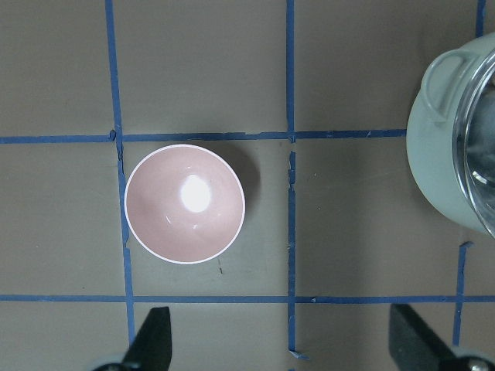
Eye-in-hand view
(1) A hand reaching in from which edge of the photo is less likely to knock the lid, right or left?
Solution: Left
(2) In photo terms, if a rope tied to the pot at pixel x=451, y=127 is pulled rightwards, does the pot at pixel x=451, y=127 move toward the centre or away from the centre?
Solution: Away from the centre
